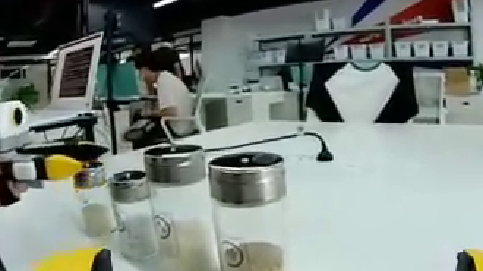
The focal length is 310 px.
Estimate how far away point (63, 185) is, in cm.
49.4
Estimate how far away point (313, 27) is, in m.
5.432
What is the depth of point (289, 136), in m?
0.968
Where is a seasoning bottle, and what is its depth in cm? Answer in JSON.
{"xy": [246, 182], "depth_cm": 18.8}
